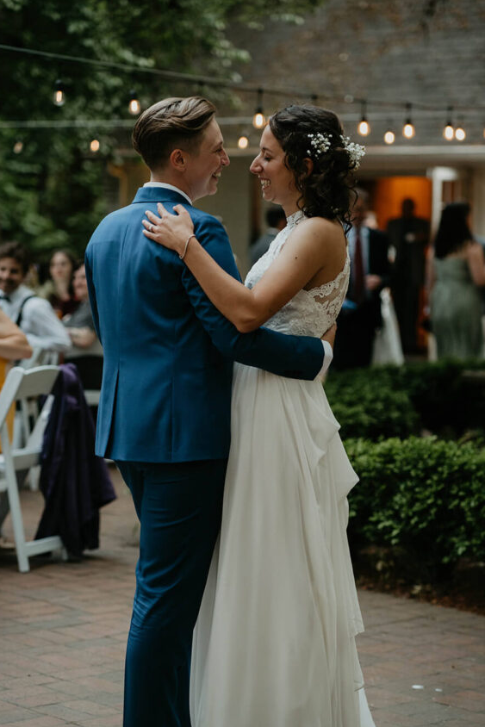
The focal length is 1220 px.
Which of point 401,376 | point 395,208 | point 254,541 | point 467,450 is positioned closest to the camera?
point 254,541

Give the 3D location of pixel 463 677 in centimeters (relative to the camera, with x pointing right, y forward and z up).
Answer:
(93, 511, -132)

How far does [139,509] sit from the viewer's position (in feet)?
12.6

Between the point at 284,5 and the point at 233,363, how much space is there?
9.80 m

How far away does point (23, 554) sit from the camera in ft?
22.7

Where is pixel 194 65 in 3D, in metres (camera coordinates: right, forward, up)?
(-0.61, 15.50, 3.77)

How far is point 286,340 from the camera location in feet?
12.1

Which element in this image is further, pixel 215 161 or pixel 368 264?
pixel 368 264

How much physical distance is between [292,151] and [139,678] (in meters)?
1.69

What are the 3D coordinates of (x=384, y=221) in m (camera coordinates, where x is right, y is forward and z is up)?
(2.31, 19.81, 2.30)

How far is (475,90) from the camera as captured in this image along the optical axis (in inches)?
619

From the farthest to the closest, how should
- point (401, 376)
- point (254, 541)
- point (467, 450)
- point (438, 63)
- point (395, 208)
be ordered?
point (395, 208) → point (438, 63) → point (401, 376) → point (467, 450) → point (254, 541)

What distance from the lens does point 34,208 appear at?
77.5 feet

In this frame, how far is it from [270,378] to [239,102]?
1235 centimetres

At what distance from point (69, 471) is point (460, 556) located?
232 cm

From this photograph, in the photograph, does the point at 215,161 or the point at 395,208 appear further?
the point at 395,208

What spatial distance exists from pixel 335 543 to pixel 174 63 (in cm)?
1183

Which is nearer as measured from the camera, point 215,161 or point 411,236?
point 215,161

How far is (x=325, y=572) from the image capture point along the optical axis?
3778 millimetres

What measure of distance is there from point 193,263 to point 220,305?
148 mm

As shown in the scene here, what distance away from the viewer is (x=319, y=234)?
3771 millimetres

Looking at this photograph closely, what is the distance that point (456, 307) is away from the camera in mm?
12453

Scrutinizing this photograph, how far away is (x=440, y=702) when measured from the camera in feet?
15.7
